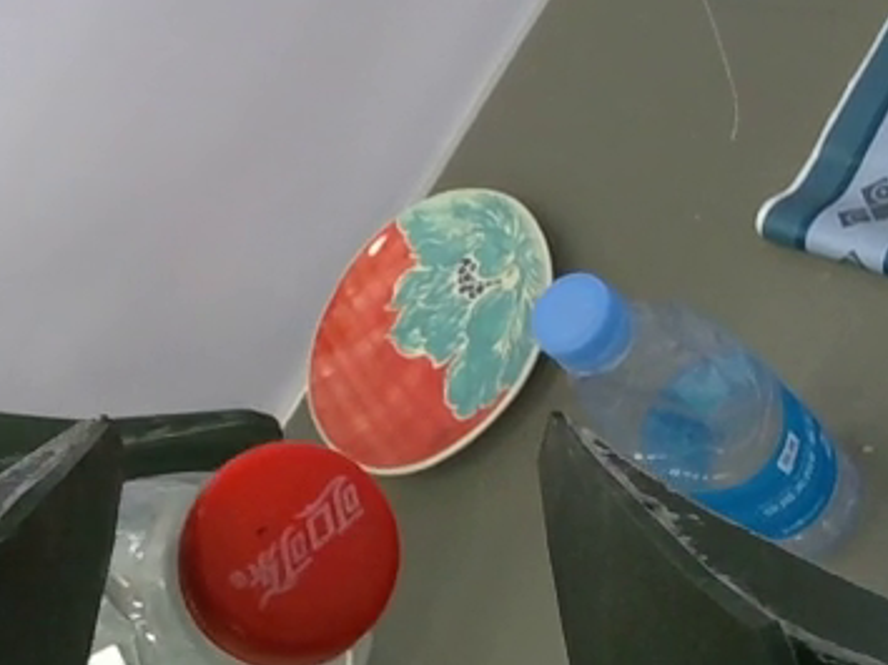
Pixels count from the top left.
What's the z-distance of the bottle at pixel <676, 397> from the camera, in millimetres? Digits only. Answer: 368
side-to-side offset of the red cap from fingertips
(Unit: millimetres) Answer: 5 left
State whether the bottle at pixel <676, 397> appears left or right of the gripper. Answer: right
